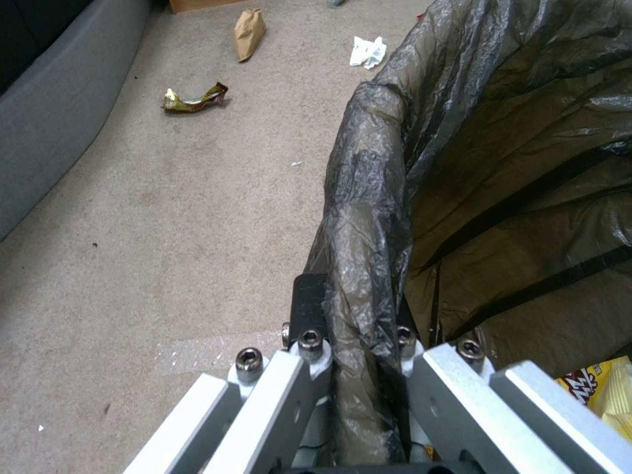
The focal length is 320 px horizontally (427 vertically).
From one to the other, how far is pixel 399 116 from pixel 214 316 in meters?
0.488

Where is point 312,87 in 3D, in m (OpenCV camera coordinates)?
(-0.011, -0.332, 0.927)

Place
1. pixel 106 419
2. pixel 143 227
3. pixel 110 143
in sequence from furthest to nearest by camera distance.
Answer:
pixel 110 143 → pixel 143 227 → pixel 106 419

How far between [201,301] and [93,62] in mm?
676

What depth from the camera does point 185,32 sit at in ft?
3.941

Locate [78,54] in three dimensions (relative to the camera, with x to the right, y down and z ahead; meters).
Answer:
(-0.613, -0.358, 0.818)

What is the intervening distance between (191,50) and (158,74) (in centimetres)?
14.3

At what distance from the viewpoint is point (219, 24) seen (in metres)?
1.216

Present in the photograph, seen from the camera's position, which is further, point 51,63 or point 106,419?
point 51,63

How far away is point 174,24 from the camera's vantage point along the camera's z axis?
4.089 ft

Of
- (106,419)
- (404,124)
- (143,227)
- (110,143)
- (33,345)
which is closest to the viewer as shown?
(404,124)

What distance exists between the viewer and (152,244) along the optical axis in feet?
2.161

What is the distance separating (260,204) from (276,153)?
133 millimetres

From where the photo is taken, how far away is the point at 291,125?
2.747 feet

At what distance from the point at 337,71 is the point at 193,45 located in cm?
54.6

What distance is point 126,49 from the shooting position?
1.065 metres

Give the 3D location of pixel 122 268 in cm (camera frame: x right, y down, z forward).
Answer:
(-38.4, 4.2, 63.1)

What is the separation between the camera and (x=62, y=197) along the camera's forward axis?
29.83 inches

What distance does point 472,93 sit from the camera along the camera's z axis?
16.1 centimetres

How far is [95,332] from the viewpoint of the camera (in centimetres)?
56.0

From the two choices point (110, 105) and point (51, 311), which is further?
point (110, 105)

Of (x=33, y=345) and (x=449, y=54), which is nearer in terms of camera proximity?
(x=449, y=54)

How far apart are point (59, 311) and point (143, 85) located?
62.8cm
